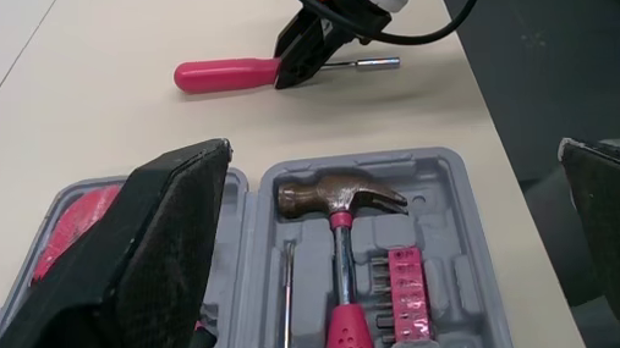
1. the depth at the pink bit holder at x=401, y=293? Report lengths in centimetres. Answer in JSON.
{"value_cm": 22.8}
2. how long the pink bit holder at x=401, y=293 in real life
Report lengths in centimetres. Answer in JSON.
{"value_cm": 4.5}
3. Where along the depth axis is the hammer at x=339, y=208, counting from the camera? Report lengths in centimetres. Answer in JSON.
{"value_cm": 26.2}
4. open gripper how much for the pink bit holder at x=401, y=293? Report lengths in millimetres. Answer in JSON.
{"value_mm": 17}
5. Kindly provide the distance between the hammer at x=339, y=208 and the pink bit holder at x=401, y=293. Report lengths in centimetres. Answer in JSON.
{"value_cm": 5.7}
